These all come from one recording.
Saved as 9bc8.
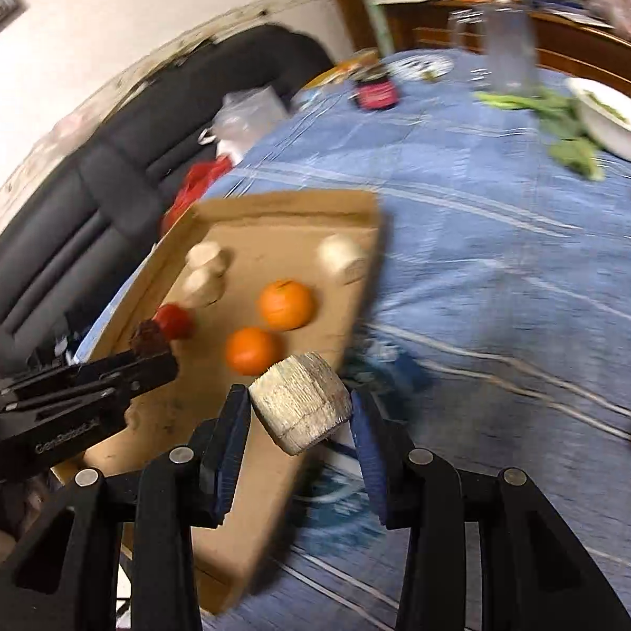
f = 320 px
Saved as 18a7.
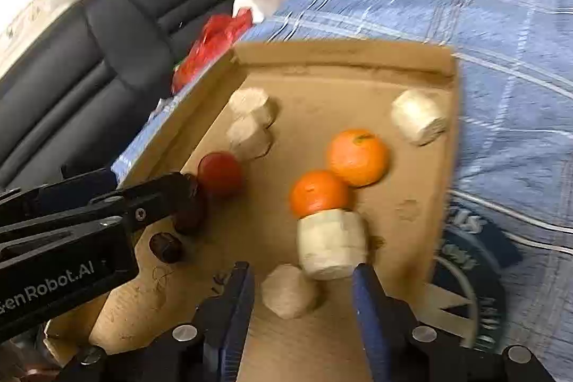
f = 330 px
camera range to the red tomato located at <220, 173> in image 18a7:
20.8 centimetres
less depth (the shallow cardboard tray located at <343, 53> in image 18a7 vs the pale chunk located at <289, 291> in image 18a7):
the pale chunk
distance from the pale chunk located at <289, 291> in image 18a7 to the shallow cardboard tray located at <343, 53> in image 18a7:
18.4 centimetres
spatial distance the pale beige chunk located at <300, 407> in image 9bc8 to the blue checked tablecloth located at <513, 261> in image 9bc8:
19.2 centimetres
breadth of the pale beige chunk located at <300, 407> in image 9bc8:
3.2 centimetres
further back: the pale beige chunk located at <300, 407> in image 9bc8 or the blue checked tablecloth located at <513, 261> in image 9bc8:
the blue checked tablecloth
